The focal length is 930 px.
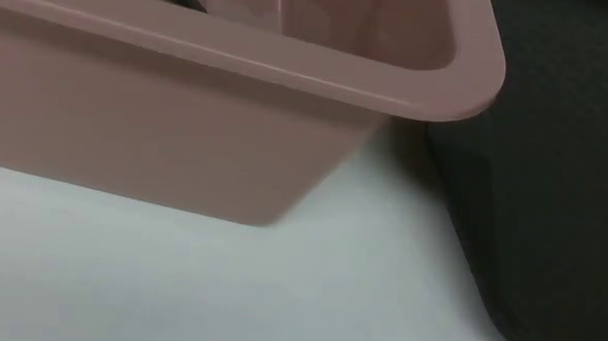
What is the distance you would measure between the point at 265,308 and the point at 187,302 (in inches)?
0.98

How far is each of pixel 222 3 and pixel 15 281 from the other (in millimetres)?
174

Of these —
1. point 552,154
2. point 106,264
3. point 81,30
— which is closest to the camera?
point 81,30

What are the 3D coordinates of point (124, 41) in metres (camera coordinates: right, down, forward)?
(-0.041, -0.029, 0.209)

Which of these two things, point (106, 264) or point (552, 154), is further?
point (552, 154)

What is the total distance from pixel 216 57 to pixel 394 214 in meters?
0.138

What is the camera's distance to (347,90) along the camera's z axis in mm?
223

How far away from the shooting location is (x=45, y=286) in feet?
0.837

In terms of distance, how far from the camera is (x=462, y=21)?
262 mm

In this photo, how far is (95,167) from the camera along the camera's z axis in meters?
0.275

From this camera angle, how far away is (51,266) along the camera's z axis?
26.1 cm

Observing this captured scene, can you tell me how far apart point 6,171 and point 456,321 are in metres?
0.151

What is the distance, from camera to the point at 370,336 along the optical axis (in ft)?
0.948

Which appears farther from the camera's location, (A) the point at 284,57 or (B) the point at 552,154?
(B) the point at 552,154

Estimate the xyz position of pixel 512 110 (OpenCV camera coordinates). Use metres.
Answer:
(0.085, -0.025, 0.395)

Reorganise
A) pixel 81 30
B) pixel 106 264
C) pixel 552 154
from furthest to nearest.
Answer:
pixel 552 154
pixel 106 264
pixel 81 30

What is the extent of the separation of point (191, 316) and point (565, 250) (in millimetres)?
147

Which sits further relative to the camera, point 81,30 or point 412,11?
point 412,11

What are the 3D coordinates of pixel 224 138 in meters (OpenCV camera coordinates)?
(-0.022, -0.009, 0.257)

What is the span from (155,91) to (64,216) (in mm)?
60

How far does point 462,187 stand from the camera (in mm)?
338

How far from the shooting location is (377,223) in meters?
0.327

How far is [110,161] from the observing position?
272 millimetres
